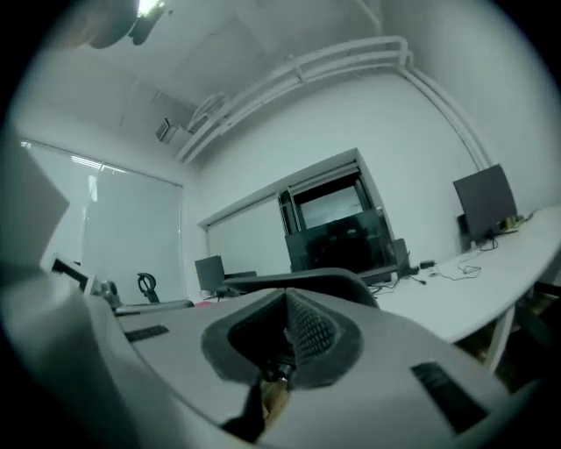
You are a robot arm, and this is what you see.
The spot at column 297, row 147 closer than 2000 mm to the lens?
yep

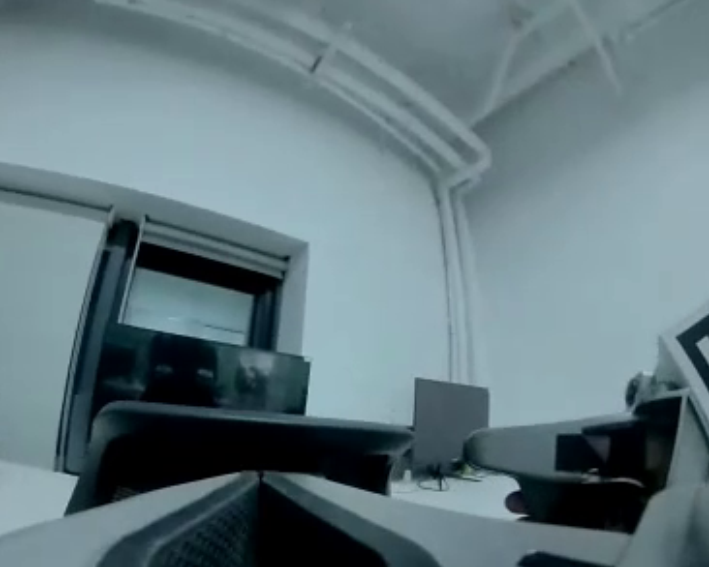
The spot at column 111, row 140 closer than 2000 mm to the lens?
yep

